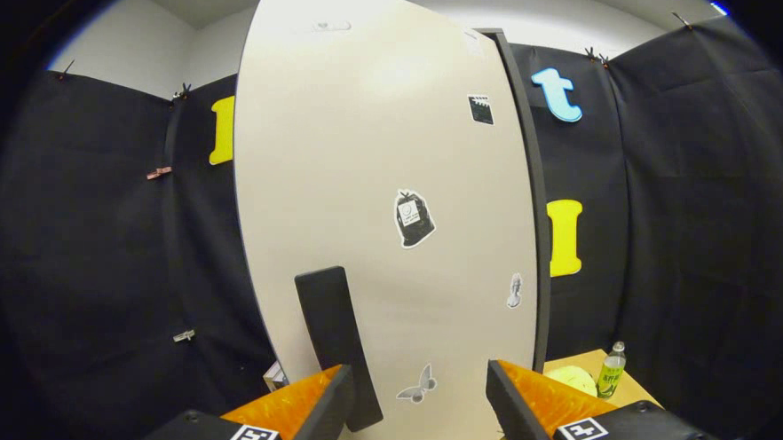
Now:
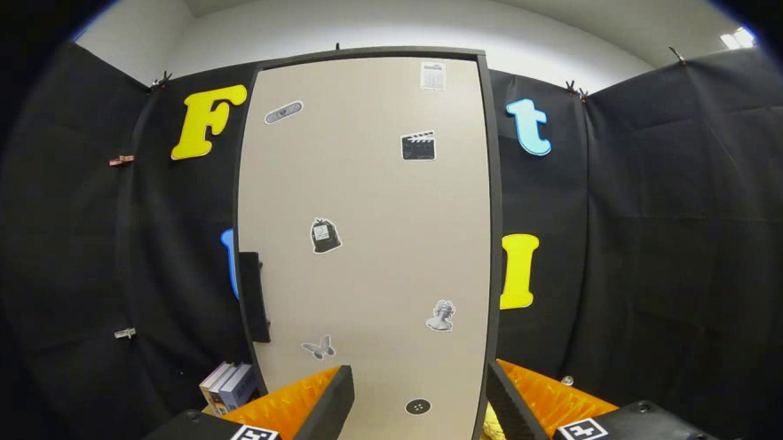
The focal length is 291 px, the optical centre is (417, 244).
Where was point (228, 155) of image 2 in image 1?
hidden
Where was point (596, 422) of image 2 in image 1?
on the gripper
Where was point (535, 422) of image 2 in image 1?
on the gripper
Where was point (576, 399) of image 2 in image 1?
on the gripper
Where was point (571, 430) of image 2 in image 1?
on the gripper
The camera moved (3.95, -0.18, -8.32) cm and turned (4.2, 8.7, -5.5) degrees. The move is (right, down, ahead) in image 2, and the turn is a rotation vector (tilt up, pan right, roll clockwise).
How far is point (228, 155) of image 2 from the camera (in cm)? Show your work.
Match in image 1: hidden, so can't triangulate
Estimated depth: about 71.8 cm
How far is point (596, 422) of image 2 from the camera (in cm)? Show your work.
Match in image 1: it moves with the camera, so can't triangulate
Estimated depth: about 6.2 cm
